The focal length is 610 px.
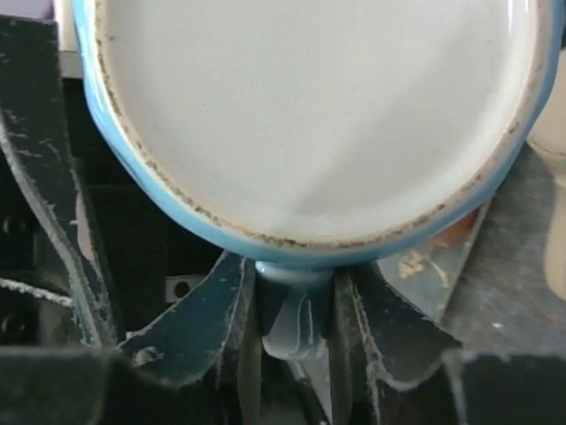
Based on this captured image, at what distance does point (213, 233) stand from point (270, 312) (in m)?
0.028

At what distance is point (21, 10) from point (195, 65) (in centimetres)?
63.2

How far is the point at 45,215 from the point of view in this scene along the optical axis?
0.156 m

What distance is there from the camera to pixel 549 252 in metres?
0.356

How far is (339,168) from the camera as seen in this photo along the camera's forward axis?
9.6 cm

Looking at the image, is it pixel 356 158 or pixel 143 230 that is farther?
pixel 143 230

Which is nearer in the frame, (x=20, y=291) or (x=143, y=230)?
(x=20, y=291)

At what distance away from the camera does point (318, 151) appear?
9.6 centimetres

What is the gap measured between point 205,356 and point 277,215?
0.094 ft

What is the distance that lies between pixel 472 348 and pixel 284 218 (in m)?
0.393

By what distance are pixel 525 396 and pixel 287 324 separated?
0.294ft

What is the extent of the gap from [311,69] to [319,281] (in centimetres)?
4.1

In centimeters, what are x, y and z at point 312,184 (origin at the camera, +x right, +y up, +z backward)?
(0.5, 0.5, -9.7)

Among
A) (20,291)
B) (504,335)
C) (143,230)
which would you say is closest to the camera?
(20,291)

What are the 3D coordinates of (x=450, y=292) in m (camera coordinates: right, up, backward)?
(0.131, -0.062, -0.474)

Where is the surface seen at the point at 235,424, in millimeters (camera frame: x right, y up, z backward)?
(-5, -24, -70)

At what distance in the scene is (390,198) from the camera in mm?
97

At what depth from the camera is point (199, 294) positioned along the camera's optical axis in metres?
0.102

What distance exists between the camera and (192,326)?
88 millimetres

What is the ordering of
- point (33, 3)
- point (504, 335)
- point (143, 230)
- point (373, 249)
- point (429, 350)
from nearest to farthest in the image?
1. point (429, 350)
2. point (373, 249)
3. point (143, 230)
4. point (504, 335)
5. point (33, 3)

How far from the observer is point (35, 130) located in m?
0.168

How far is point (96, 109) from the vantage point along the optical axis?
0.096 m

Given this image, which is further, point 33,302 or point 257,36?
point 33,302
